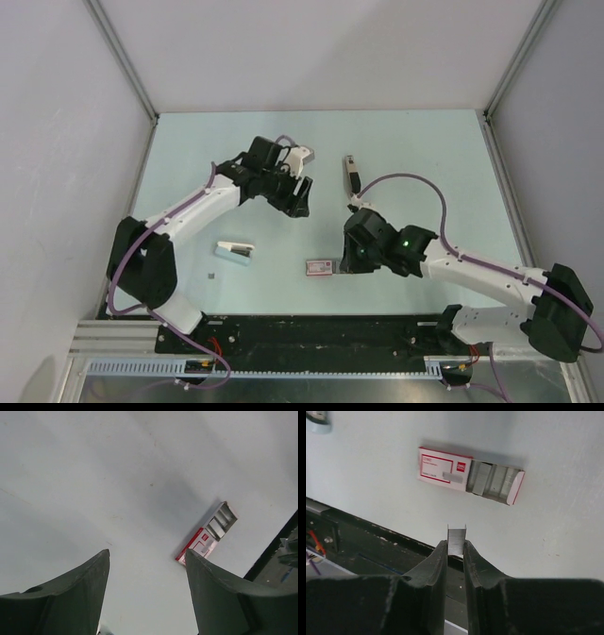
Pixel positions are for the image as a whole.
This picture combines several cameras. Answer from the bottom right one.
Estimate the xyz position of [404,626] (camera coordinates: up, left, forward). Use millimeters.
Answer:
(-22, 12, 40)

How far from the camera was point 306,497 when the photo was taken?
359 mm

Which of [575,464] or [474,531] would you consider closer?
[575,464]

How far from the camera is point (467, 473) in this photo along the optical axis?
209mm

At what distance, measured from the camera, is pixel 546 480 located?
191mm

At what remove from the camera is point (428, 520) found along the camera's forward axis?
0.27m

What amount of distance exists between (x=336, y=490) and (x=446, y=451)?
0.22 metres

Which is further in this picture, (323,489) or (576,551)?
(323,489)

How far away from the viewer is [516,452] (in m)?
0.19

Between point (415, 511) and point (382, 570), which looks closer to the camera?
point (415, 511)

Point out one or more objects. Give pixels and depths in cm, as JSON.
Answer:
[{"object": "staples", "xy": [456, 535], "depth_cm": 13.1}, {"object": "staple box", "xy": [469, 476], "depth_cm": 21.1}]

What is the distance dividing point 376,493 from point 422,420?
13.3 cm

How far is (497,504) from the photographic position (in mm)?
220

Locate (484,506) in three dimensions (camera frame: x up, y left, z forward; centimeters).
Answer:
(2.3, -3.4, 22.7)

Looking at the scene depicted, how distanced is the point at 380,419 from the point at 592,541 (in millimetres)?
294

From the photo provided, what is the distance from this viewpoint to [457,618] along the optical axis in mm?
321

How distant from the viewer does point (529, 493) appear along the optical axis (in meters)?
0.20

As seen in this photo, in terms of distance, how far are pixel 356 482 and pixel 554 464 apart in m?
0.28
